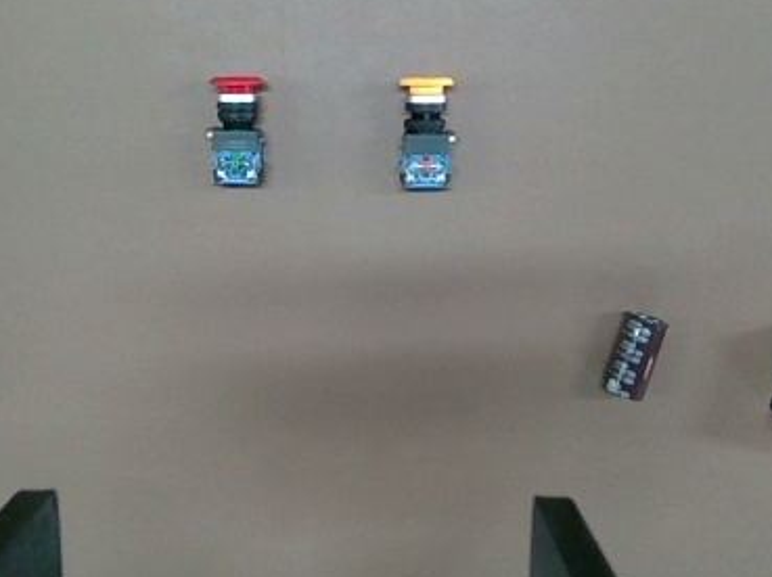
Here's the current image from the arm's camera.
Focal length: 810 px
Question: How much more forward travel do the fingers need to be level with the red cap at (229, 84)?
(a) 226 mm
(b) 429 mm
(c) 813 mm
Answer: b

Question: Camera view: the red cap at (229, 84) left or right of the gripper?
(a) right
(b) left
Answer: b

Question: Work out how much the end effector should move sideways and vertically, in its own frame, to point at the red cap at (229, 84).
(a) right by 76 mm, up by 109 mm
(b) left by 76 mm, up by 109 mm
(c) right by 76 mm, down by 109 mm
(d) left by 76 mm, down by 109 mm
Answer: b

